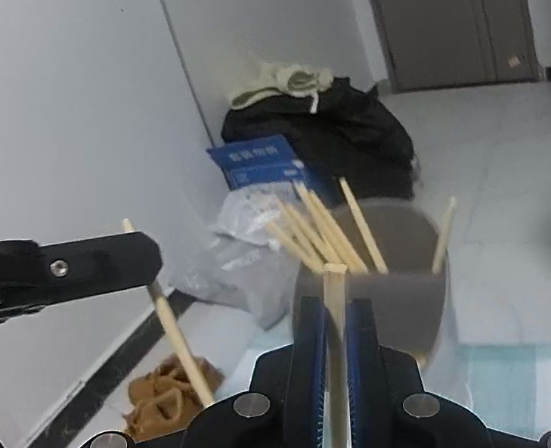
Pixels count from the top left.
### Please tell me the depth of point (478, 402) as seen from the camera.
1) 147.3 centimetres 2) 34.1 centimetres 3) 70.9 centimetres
2

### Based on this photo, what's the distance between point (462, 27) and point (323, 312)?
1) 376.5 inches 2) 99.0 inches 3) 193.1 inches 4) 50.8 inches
2

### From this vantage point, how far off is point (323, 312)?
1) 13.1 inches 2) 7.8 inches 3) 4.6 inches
3

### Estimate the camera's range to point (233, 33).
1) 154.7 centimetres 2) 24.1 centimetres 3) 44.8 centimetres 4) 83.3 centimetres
1

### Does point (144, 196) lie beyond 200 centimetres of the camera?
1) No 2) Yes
1

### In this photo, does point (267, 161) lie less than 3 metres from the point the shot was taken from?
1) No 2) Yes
2

